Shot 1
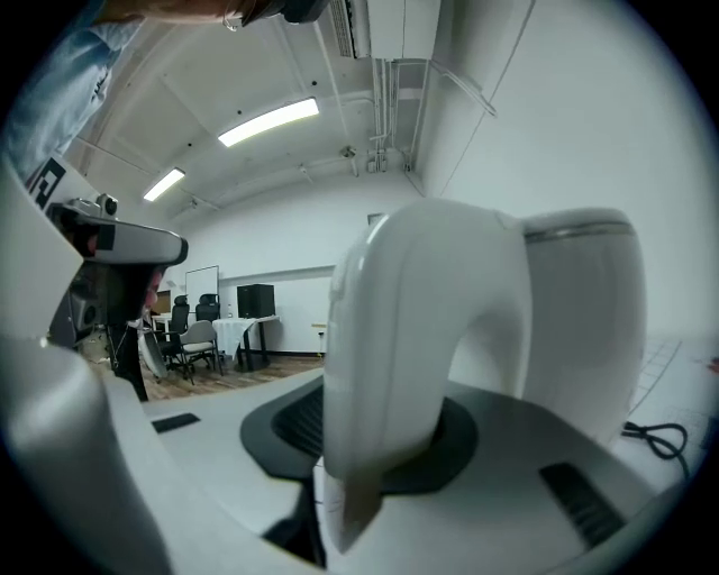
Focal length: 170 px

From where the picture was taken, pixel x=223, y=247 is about 9 feet away.
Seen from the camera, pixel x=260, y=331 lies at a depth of 8 feet.
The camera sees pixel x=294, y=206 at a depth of 8 feet.
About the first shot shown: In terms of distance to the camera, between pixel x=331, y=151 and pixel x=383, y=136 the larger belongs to pixel x=331, y=151.
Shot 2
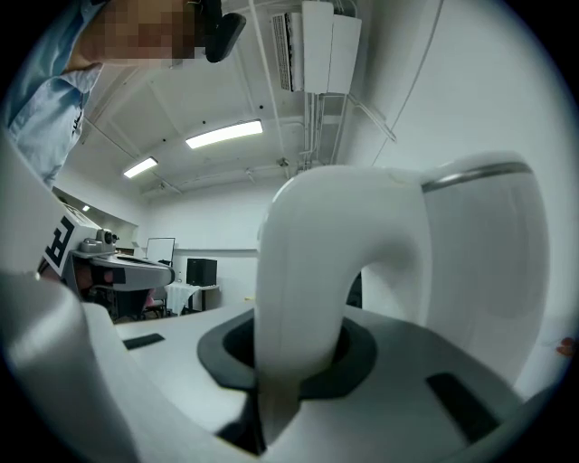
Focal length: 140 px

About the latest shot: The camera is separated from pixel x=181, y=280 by 8 feet.
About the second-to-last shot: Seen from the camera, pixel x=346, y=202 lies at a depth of 8 feet.
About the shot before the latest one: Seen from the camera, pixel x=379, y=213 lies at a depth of 8 feet.
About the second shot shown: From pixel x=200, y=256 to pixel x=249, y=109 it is 10 feet.
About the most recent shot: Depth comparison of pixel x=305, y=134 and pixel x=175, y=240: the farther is pixel x=175, y=240.
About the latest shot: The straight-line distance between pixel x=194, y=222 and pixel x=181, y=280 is 4 feet.
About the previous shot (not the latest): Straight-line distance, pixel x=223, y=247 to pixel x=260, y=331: 6 feet.
